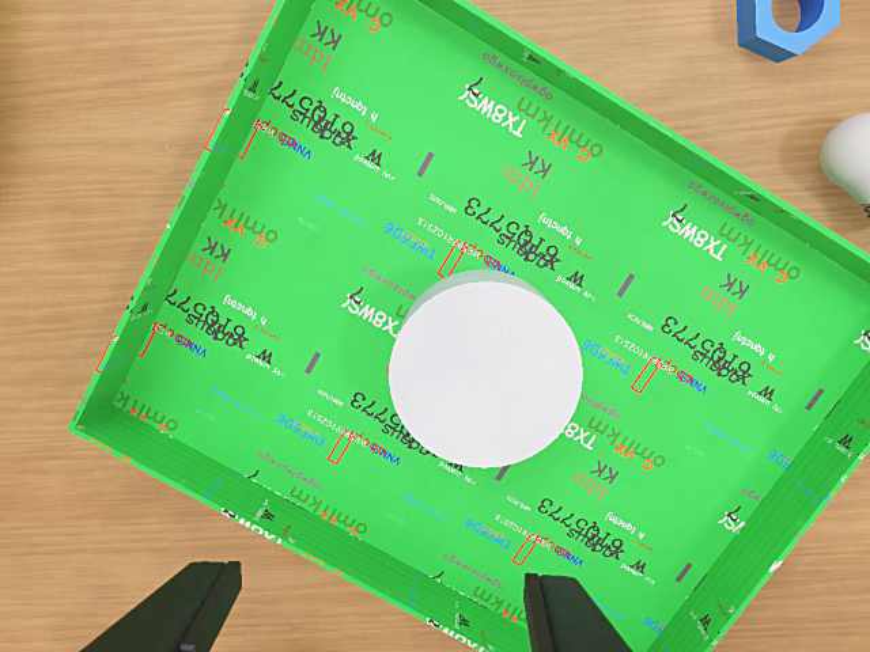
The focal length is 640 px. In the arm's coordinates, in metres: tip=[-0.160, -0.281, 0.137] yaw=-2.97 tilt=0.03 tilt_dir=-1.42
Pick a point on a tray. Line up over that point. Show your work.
Tray: pixel (552, 198)
Spot straight below the gripper: (413, 403)
Offset right in the image ~ 0.045 m
Offset up in the image ~ 0.066 m
Image right, in the arm's axes = (cos(yaw), sin(yaw)) = (cos(-2.97), sin(-2.97)) = (-0.985, -0.171)
Image up, in the arm's axes = (-sin(yaw), cos(yaw)) = (0.171, -0.985)
Move = offset right * image right + offset up * image up = 0.045 * (-0.985, -0.171) + 0.066 * (0.171, -0.985) = (-0.033, -0.073) m
Target = tip + move = (-0.160, -0.281) + (-0.033, -0.073) = (-0.193, -0.354) m
Length of the move = sqrt((-0.033)**2 + (-0.073)**2) = 0.080 m
Lined up to begin with (within 0.02 m)? 0.080 >= 0.02, so no
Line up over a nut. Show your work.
Nut: pixel (776, 41)
Spot straight below the gripper: (413, 403)
Offset right in the image ~ 0.111 m
Offset up in the image ~ 0.117 m
Image right, in the arm's axes = (cos(yaw), sin(yaw)) = (cos(-2.97), sin(-2.97)) = (-0.985, -0.171)
Image up, in the arm's axes = (-sin(yaw), cos(yaw)) = (0.171, -0.985)
Move = offset right * image right + offset up * image up = 0.111 * (-0.985, -0.171) + 0.117 * (0.171, -0.985) = (-0.089, -0.134) m
Target = tip + move = (-0.160, -0.281) + (-0.089, -0.134) = (-0.249, -0.415) m
Length of the move = sqrt((-0.089)**2 + (-0.134)**2) = 0.161 m
Lined up to begin with (within 0.02 m)? 0.161 >= 0.02, so no
